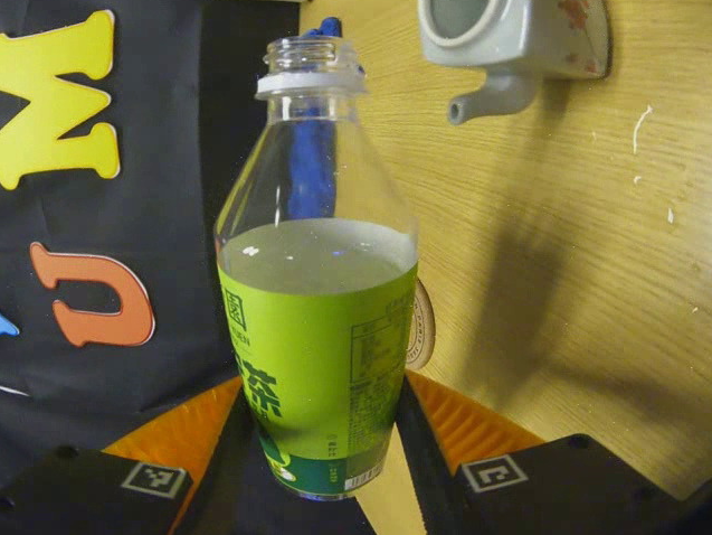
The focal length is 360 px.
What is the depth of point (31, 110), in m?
0.454
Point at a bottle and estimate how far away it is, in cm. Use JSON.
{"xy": [316, 226], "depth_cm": 8.5}
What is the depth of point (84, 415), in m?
0.712
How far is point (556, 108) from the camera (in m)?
0.119
